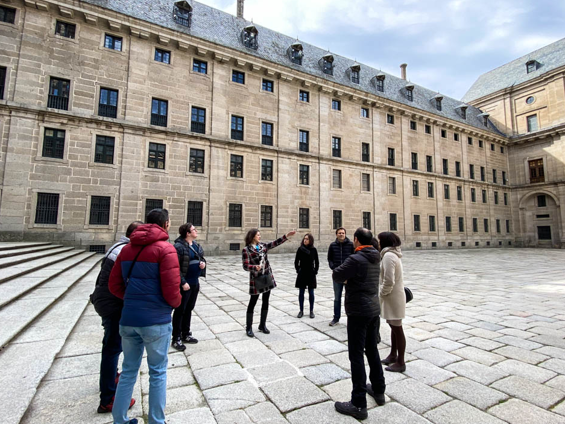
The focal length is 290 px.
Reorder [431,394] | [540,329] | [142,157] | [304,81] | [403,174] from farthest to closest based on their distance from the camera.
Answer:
[403,174], [304,81], [142,157], [540,329], [431,394]

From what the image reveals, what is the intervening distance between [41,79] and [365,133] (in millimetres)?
21952

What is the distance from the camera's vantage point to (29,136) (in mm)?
15373

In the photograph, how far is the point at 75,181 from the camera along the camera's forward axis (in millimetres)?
15963

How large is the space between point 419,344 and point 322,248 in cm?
1745

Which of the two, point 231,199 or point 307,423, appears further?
point 231,199

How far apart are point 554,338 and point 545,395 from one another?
2.29 meters

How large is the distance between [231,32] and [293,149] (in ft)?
32.3

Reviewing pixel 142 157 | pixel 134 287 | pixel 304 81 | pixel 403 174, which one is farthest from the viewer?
pixel 403 174

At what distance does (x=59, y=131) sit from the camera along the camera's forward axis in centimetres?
1607

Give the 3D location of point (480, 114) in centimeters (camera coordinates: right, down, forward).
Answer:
(2563, -1257, 3653)

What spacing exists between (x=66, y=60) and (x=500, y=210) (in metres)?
41.3

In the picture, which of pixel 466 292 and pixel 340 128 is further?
pixel 340 128

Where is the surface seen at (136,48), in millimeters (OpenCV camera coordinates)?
(-8612, -9717, 17984)

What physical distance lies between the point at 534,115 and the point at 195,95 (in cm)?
3748

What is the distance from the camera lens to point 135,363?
8.42ft

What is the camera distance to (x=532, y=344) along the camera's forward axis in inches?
171

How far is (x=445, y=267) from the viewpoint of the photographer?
14.2m

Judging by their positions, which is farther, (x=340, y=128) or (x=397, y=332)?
(x=340, y=128)

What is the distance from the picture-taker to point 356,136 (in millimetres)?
24829

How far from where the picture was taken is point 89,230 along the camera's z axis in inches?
629

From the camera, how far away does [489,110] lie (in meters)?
36.8

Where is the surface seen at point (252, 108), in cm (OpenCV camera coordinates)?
(-201, -730, 2083)
